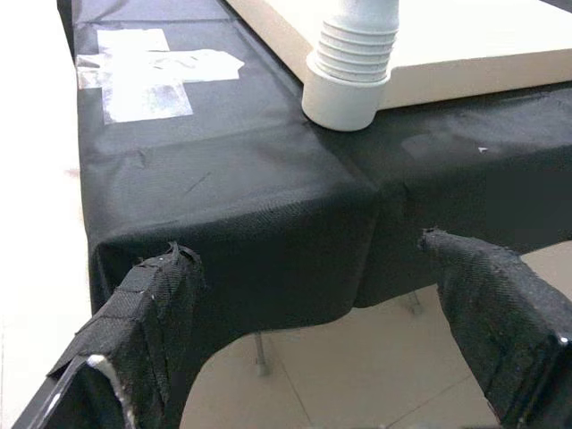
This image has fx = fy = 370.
The camera is separated from the leg at [354, 63] by 22.8 cm.
The depth at the surface at [429, 245] is 10.1 cm.
A string stretched from the surface at [391, 132] to the leg at [354, 63] would measure 6.6 cm.
The camera sees the surface at [392, 63] at a depth of 27.2 cm.
Measured from the camera, the surface at [85, 82] is 27.9 cm away.
The estimated depth of the surface at [206, 107] from the camera is 27.4 cm.
The distance between the camera and the surface at [239, 58] comes out to 33.5 cm.
Along the camera's viewing axis, the surface at [422, 204] is 24.9 cm out.
